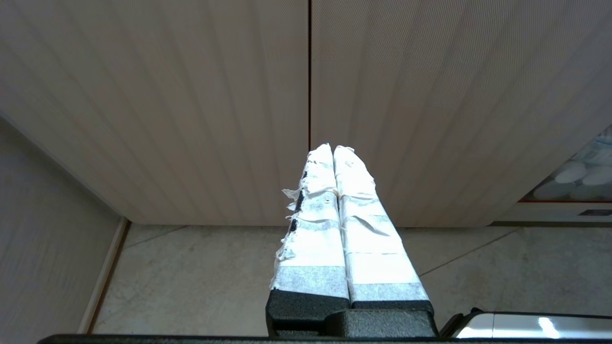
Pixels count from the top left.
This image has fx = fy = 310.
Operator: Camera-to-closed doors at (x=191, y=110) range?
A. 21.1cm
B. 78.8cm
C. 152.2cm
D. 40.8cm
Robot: D
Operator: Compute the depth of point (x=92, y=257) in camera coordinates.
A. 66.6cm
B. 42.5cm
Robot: A
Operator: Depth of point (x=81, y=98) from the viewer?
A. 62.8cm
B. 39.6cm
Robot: B
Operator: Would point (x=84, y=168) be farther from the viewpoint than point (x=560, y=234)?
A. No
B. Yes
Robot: A
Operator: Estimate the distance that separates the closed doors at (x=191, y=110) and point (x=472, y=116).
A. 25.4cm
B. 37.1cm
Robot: B
